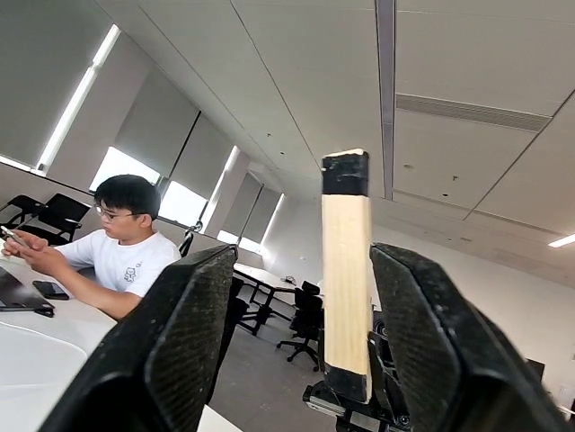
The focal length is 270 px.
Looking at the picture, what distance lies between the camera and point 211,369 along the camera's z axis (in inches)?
3.05

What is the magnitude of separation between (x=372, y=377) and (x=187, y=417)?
0.488 feet

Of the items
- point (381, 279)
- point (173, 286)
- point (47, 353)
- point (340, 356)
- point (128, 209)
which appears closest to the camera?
point (173, 286)

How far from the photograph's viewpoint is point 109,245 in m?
1.172

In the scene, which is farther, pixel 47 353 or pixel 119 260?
pixel 119 260

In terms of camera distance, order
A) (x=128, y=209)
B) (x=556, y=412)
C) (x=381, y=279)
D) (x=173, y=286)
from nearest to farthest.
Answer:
(x=556, y=412), (x=173, y=286), (x=381, y=279), (x=128, y=209)

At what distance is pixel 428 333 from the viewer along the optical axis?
6.0cm

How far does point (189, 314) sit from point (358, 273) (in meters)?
0.125

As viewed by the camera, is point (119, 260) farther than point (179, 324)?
Yes

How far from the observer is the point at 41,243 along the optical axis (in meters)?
0.912

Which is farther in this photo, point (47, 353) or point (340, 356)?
point (47, 353)

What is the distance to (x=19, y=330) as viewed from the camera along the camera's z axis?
65.6 cm

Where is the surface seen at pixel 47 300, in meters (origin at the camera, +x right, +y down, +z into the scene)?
(-0.791, 0.209, 0.862)

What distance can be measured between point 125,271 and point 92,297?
0.177 meters

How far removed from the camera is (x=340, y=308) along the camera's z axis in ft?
0.579

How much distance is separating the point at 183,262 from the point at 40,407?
0.660 m

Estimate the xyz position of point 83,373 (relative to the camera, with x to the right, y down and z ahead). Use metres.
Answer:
(-0.039, 0.025, 0.050)

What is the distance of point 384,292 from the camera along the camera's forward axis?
85mm

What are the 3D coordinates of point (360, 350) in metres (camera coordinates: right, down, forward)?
(0.041, 0.074, 0.174)

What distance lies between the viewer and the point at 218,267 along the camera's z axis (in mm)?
84

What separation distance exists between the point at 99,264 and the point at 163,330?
54.40 inches

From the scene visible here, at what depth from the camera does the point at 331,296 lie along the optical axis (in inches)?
7.00

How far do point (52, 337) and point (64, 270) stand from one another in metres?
0.331
